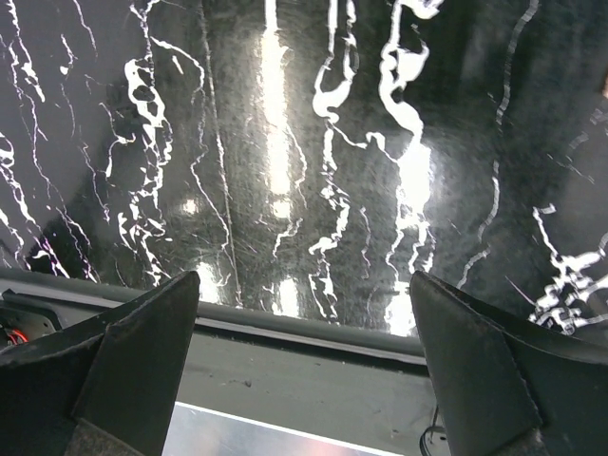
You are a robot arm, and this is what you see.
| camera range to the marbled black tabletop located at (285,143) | 9.5 in |
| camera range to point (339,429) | 14.9 in |
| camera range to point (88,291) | 14.9 in |
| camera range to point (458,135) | 8.4 in |
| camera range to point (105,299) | 14.9 in |
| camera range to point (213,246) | 11.9 in |
